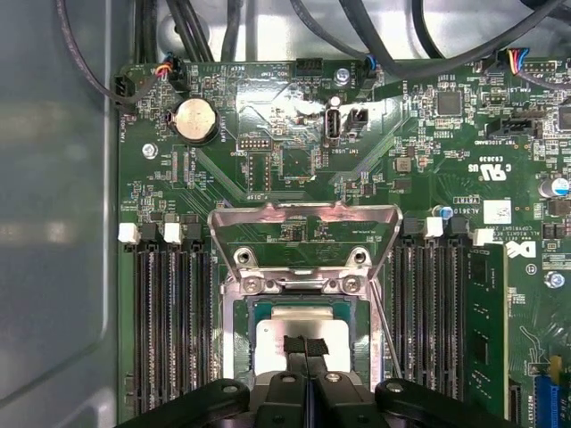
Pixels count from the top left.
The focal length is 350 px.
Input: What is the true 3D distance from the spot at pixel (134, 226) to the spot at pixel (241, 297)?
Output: About 6.0 centimeters, straight-line.
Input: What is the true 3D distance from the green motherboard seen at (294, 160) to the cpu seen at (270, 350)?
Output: About 9.1 centimeters, straight-line.
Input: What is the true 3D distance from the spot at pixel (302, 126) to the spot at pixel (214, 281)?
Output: About 8.7 centimeters, straight-line.
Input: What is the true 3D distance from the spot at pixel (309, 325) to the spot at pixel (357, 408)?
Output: About 7.2 centimeters, straight-line.
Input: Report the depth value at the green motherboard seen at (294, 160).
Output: Roughly 17.3 centimeters from the viewpoint.
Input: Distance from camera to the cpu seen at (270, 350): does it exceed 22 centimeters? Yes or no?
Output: no
